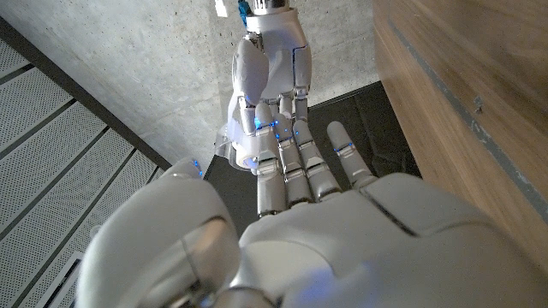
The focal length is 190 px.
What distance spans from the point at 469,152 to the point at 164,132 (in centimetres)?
145.9

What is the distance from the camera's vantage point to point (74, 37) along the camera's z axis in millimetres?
931

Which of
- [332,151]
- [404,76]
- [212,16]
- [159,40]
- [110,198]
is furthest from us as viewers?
[110,198]

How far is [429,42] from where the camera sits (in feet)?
1.071

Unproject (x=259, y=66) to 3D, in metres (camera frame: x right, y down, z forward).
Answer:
(-0.012, -0.097, 0.218)

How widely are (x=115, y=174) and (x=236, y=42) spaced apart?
1.068 meters

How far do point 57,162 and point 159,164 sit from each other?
555 millimetres

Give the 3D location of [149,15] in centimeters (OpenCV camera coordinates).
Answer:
(-52.1, -57.0, 82.5)

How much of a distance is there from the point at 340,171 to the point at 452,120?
1.177ft

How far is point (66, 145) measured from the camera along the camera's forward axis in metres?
1.028

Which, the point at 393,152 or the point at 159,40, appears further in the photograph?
the point at 159,40

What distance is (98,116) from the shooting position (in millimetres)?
1186

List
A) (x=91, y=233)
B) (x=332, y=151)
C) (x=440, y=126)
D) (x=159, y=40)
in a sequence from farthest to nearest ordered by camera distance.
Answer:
1. (x=91, y=233)
2. (x=159, y=40)
3. (x=332, y=151)
4. (x=440, y=126)

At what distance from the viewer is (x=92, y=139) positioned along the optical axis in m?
1.137

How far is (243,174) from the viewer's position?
85.0cm

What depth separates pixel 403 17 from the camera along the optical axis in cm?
41.5

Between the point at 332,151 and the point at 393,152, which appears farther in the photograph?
the point at 332,151

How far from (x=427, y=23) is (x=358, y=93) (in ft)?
1.789

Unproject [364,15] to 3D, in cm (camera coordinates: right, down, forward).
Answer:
(34.8, -48.6, 70.3)

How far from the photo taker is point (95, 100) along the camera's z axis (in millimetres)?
1186

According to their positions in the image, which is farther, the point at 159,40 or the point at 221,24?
the point at 159,40

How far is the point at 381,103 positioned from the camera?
29.53 inches

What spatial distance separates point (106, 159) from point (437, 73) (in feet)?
5.109
